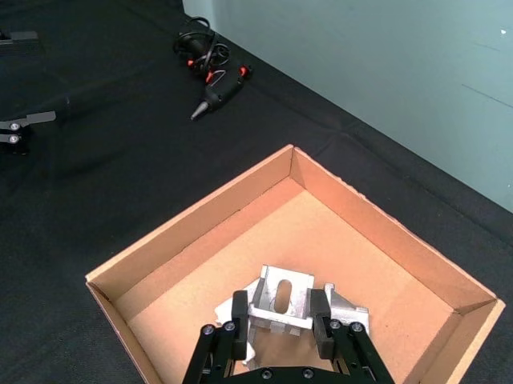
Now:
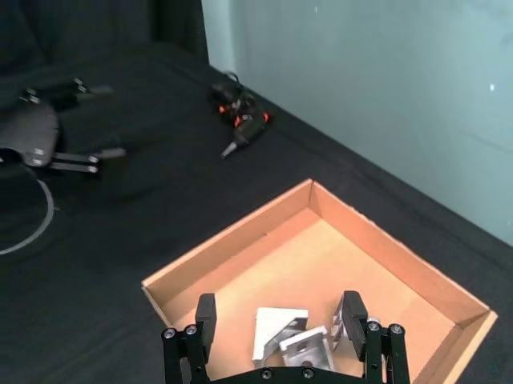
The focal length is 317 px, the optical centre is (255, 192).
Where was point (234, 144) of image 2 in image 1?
[205, 104]
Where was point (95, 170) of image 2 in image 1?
[16, 139]
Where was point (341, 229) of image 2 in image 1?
[327, 201]
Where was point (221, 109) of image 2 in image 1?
[189, 61]
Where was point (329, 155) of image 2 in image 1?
[314, 115]
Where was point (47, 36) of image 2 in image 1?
out of view
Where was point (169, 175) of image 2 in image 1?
[128, 142]
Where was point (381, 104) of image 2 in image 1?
[374, 55]
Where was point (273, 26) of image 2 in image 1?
out of view
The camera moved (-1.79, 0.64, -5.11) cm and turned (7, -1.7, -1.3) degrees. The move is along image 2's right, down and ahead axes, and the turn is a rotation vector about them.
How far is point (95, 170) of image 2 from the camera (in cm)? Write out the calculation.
Same point in image 1: (16, 139)
Lens distortion: small
Without the rotation = (16, 139) rotated by (-7, 1.7, 1.3) degrees = (34, 174)
Parallax in x = 34 - 95 = -61 px
Pixels from centre = 34 - 255 = -221 px
Depth = (focal length × move right - pixels from centre × move ahead) / parallax = (317 × (-1.79) - (-221) × (-5.11)) / (-61) = (-567.43 - 1129.31) / (-61) = -1696.74 / (-61) = 27.8 cm
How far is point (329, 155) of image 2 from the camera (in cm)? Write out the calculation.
Same point in image 1: (314, 115)
Lens distortion: small
Without the rotation = (314, 115) rotated by (-7, 1.7, 1.3) degrees = (324, 156)
Parallax in x = 324 - 329 = -5 px, too small to triangulate
Estimated depth ≈ 44.2 cm
